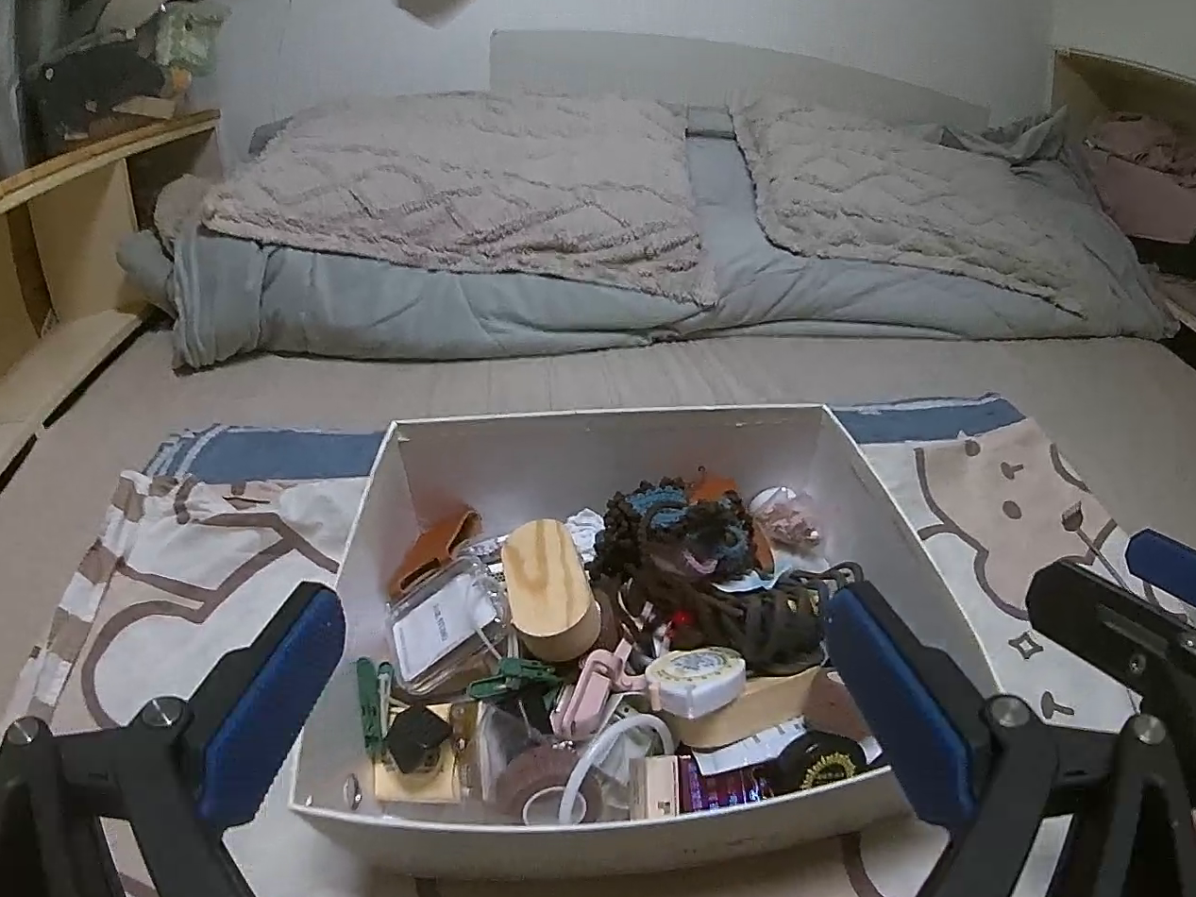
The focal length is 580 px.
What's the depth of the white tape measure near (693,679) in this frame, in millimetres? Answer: 253 mm from the camera.
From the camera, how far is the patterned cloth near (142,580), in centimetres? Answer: Depth: 33.4 cm.
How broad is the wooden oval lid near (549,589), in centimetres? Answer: It's about 4.3 cm across.
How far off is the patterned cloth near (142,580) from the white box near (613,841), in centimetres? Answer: ~38.0 cm
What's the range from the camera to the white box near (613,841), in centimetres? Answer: About 17.3 cm from the camera.
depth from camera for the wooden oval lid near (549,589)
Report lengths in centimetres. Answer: Depth: 29.3 cm.
